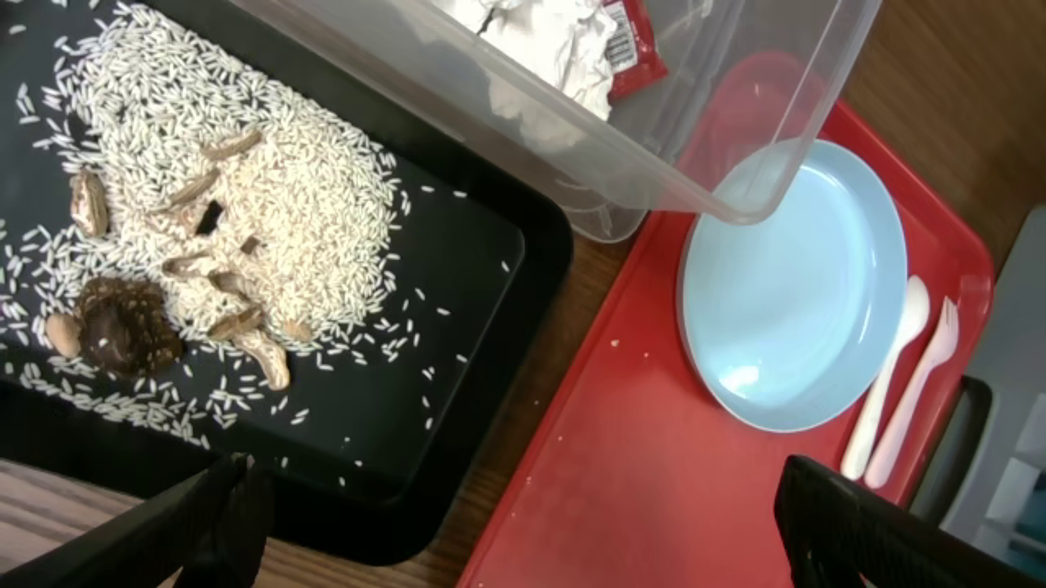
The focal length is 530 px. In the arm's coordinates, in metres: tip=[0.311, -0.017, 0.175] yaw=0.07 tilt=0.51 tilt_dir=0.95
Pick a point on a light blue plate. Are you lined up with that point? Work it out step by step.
Light blue plate: pixel (793, 280)
Where the gripper would land: (399, 337)
Gap right in the picture ≈ 0.257 m
Gap up in the picture ≈ 0.028 m
Picture right, in the arm's axes = (cos(yaw), sin(yaw)) = (cos(0.07), sin(0.07)) = (0.998, 0.070)
Picture up, in the arm's axes = (-sin(yaw), cos(yaw)) = (-0.070, 0.998)
Move = gap right × picture right + gap up × picture up = 0.257 × (0.998, 0.070) + 0.028 × (-0.070, 0.998) = (0.255, 0.046) m
Goal = tip + move = (0.311, -0.017) + (0.255, 0.046) = (0.566, 0.029) m
Distance to move = √(0.255² + 0.046²) = 0.259 m
Lined up (within 0.02 m)? 0.259 ≥ 0.02, so no
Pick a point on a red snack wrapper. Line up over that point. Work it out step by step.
Red snack wrapper: pixel (633, 57)
Where the gripper would land: (399, 337)
Gap right in the picture ≈ 0.122 m
Gap up in the picture ≈ 0.149 m
Picture right, in the arm's axes = (cos(yaw), sin(yaw)) = (cos(0.07), sin(0.07)) = (0.998, 0.070)
Picture up, in the arm's axes = (-sin(yaw), cos(yaw)) = (-0.070, 0.998)
Move = gap right × picture right + gap up × picture up = 0.122 × (0.998, 0.070) + 0.149 × (-0.070, 0.998) = (0.111, 0.157) m
Goal = tip + move = (0.311, -0.017) + (0.111, 0.157) = (0.422, 0.140) m
Distance to move = √(0.111² + 0.157²) = 0.192 m
Lined up already (within 0.02 m)? 0.192 ≥ 0.02, so no
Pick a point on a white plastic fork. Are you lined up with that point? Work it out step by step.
White plastic fork: pixel (938, 353)
Where the gripper would land: (399, 337)
Gap right in the picture ≈ 0.401 m
Gap up in the picture ≈ -0.028 m
Picture right, in the arm's axes = (cos(yaw), sin(yaw)) = (cos(0.07), sin(0.07)) = (0.998, 0.070)
Picture up, in the arm's axes = (-sin(yaw), cos(yaw)) = (-0.070, 0.998)
Move = gap right × picture right + gap up × picture up = 0.401 × (0.998, 0.070) + (-0.028) × (-0.070, 0.998) = (0.402, 0.000) m
Goal = tip + move = (0.311, -0.017) + (0.402, 0.000) = (0.713, -0.017) m
Distance to move = √(0.402² + 0.000²) = 0.402 m
Lined up (within 0.02 m)? 0.402 ≥ 0.02, so no
